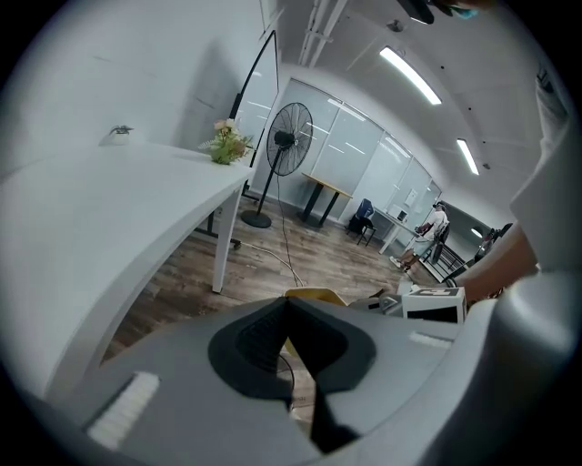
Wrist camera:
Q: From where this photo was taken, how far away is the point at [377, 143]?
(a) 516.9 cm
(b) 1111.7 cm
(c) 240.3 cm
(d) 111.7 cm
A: (c) 240.3 cm
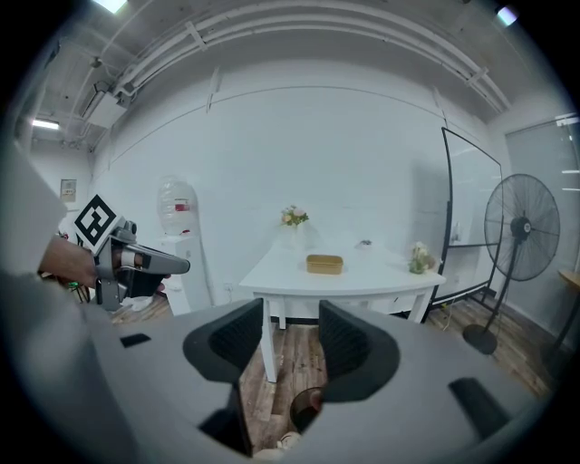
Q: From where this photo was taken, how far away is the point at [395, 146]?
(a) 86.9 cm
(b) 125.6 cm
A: (a) 86.9 cm
